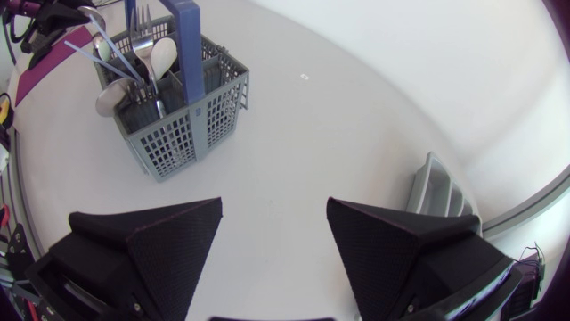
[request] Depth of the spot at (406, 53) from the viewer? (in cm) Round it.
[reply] 47
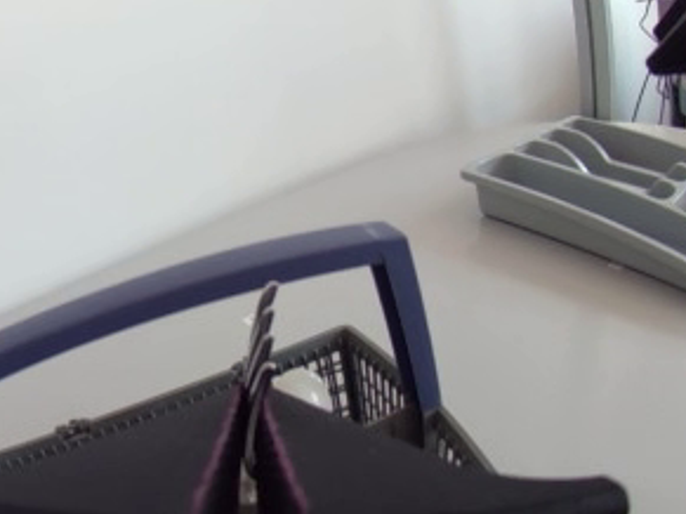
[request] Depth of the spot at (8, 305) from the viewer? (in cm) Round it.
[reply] 62
